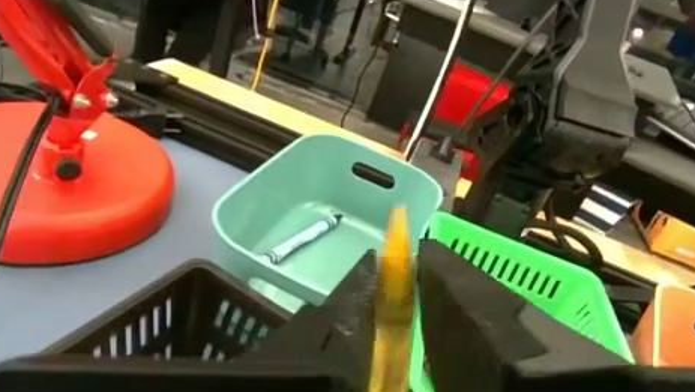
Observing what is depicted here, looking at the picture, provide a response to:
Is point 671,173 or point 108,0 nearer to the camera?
point 671,173

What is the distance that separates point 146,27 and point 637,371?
7.806 ft

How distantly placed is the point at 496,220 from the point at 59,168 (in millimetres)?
290

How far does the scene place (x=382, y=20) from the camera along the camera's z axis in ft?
2.64

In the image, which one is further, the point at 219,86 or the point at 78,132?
the point at 219,86

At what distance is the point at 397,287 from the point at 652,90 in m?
0.71

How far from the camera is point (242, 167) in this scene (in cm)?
40.1

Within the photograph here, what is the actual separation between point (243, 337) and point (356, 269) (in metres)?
0.14

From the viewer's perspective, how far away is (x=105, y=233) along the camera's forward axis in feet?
0.86

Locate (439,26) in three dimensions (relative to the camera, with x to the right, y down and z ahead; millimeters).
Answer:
(139, -258, 727)

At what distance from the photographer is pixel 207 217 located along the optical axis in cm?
33.2

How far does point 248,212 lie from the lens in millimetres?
280

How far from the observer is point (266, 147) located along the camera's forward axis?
1.383 ft

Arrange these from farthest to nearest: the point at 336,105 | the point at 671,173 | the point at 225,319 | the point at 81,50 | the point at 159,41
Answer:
the point at 336,105 > the point at 159,41 > the point at 671,173 > the point at 81,50 > the point at 225,319

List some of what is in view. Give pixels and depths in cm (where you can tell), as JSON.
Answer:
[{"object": "black tray", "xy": [161, 332], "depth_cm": 20.2}, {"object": "yellow crayon", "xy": [389, 302]}]

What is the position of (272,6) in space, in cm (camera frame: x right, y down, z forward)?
(-31.4, -79.2, 199.4)

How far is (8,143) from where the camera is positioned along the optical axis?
0.28 meters

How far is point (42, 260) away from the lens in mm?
247
